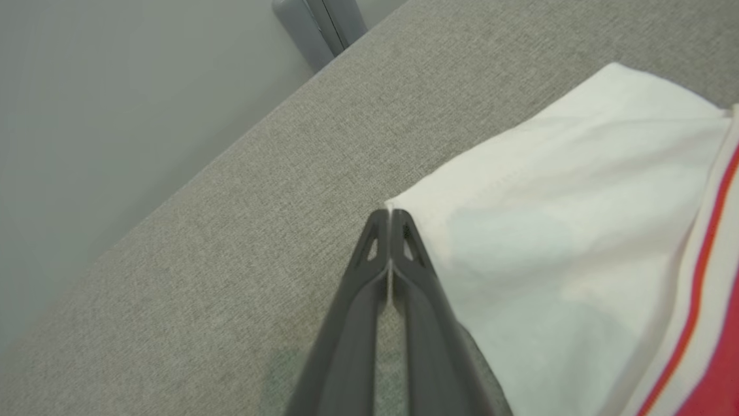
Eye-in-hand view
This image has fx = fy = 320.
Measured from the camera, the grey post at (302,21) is 42.7cm away.
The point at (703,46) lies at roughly 13.2cm from the camera.
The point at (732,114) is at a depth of 12.1cm.
